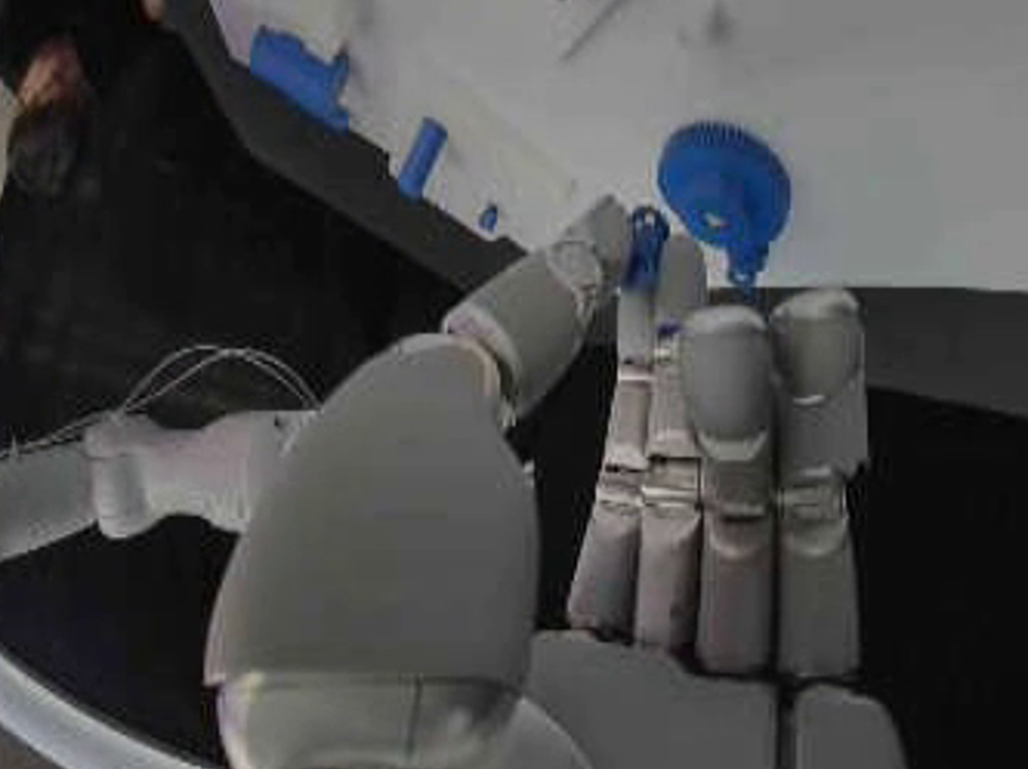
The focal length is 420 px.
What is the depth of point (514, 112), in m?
0.199
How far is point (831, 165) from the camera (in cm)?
12.9
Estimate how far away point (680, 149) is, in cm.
15.7
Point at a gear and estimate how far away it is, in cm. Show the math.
Pixel: (714, 183)
Opposite edges: (679, 131), (773, 241)
Apparent size = sqrt((773 - 679)**2 + (241 - 131)**2) = 145 px
True size ~ 5.7 cm
Depth = focal length * true size / apparent size = 420 * 5.7 / 145 = 16.5 cm
